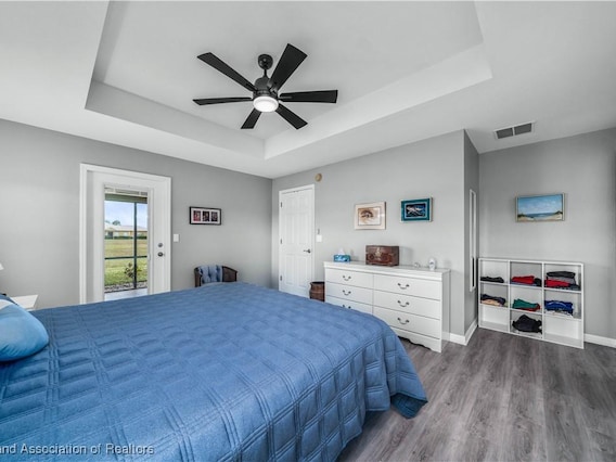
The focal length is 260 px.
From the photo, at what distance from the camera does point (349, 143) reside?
3445 mm

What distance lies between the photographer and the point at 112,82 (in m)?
2.53

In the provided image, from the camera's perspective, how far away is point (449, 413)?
184 cm

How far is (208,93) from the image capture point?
8.90 feet

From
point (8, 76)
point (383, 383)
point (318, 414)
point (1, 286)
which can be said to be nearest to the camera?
point (318, 414)

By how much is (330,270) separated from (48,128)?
378 centimetres

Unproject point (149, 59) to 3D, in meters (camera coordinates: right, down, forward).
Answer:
(-1.35, -1.45, 2.20)

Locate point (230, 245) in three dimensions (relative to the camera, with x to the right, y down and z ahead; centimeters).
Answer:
(-139, 26, 466)

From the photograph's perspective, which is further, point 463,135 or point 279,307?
point 463,135

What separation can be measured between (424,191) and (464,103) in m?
1.10

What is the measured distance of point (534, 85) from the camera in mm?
2165

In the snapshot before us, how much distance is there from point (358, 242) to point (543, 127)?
98.5 inches

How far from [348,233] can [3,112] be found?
13.6 feet

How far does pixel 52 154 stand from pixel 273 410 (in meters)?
3.76

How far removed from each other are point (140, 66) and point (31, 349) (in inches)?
90.6

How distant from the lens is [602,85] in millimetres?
2160

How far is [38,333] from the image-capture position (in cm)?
122

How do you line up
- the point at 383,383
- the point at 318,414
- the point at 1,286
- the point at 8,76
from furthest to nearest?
the point at 1,286
the point at 8,76
the point at 383,383
the point at 318,414

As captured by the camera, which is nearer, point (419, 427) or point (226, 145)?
point (419, 427)

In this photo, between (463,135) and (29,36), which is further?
(463,135)

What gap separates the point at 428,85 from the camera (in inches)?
93.6

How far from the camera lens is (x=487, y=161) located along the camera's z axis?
376cm

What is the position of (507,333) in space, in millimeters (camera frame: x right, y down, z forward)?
(2474, 1279, 3323)
